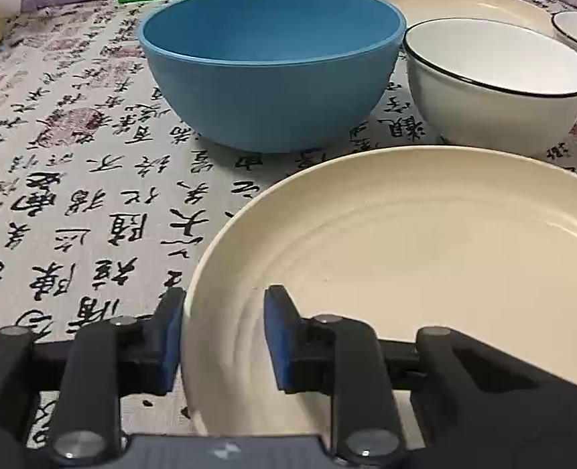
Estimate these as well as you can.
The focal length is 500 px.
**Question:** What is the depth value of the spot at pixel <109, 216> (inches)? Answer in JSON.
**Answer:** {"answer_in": 9.4}

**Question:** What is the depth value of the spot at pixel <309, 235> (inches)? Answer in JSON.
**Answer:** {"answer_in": 7.9}

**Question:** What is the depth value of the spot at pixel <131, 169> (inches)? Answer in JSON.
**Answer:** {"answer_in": 10.6}

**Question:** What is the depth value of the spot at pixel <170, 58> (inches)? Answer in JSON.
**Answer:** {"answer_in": 8.4}

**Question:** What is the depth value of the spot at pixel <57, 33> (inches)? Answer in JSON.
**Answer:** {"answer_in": 18.8}

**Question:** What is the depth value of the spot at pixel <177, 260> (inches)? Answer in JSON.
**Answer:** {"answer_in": 8.4}

